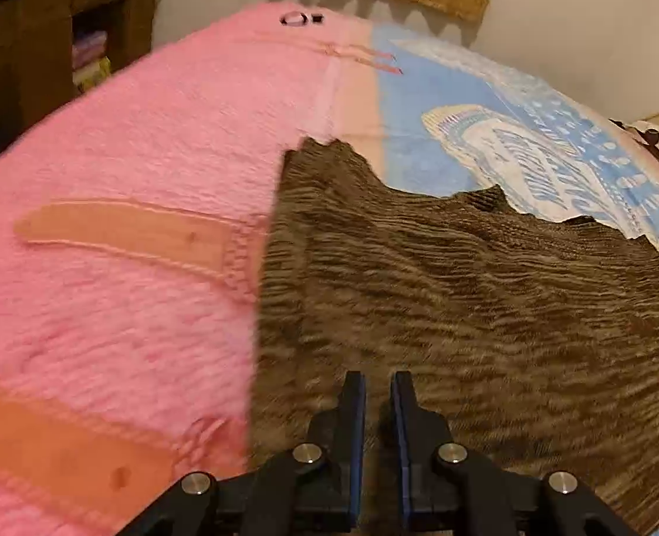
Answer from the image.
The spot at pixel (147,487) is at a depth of 9.2 cm.
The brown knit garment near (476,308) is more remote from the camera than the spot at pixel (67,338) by 4.4 cm.
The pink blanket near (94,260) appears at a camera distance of 14.8 cm.
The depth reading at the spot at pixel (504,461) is 11.3 cm.
